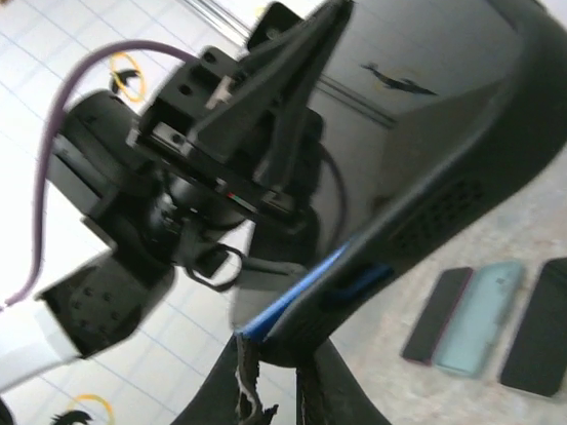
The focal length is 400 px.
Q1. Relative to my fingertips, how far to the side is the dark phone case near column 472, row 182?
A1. right by 20 millimeters

